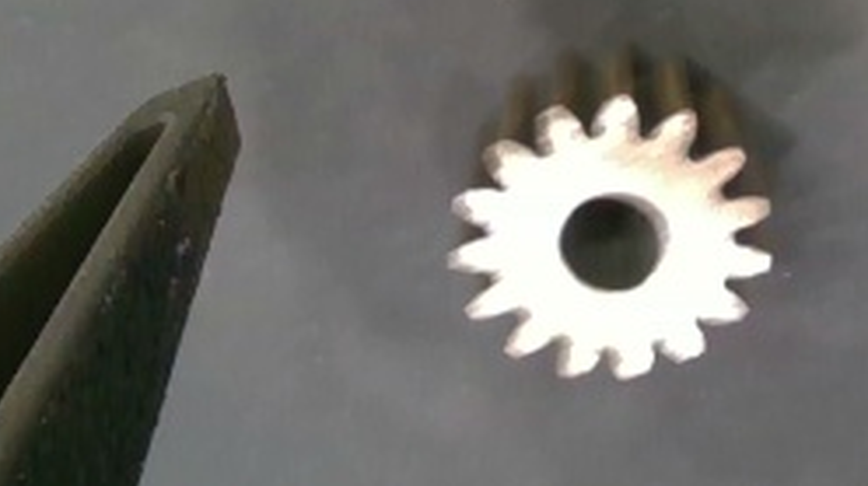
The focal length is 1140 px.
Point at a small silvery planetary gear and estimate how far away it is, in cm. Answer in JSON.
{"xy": [610, 253], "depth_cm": 16.3}
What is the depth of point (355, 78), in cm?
17.0
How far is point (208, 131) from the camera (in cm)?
12.5
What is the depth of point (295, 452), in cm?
19.9
